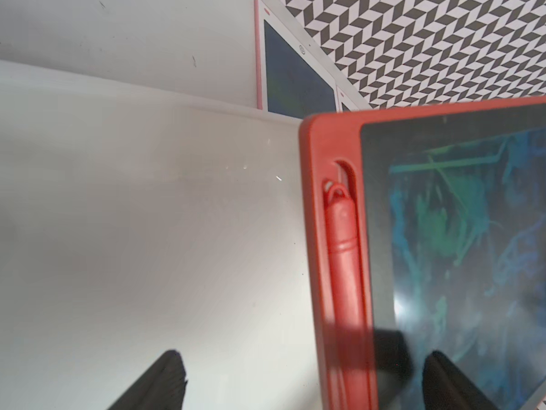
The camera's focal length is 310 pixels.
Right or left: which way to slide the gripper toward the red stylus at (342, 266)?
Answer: right
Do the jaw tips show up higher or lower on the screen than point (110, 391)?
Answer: higher
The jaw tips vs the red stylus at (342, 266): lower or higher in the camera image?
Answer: lower
